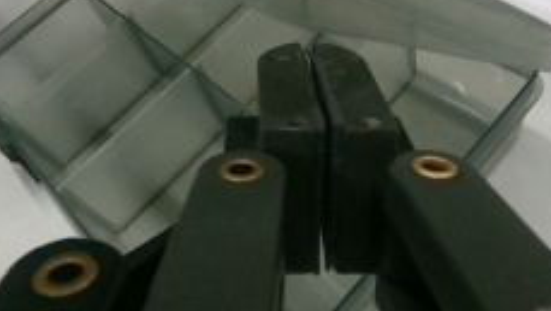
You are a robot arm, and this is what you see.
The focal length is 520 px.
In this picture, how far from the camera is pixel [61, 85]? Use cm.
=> Pixel [61, 85] sits about 21.1 centimetres away.
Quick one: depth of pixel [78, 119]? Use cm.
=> I'd say 22.7 centimetres.
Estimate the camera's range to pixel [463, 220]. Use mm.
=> Maybe 64 millimetres.
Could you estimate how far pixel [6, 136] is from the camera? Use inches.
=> It's roughly 8.0 inches from the lens.
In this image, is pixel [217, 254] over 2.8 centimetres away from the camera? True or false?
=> True.
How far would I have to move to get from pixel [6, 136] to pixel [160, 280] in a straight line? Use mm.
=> I'd say 176 millimetres.
